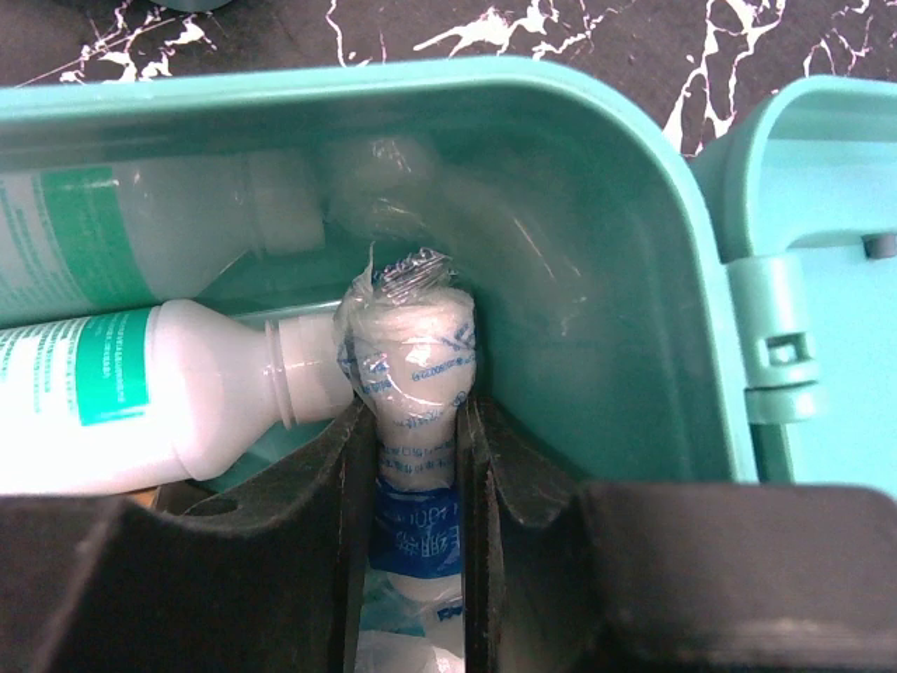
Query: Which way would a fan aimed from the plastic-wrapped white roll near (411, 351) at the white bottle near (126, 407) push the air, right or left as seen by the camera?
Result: left
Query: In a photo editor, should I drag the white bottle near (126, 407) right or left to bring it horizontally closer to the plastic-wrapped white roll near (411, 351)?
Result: right
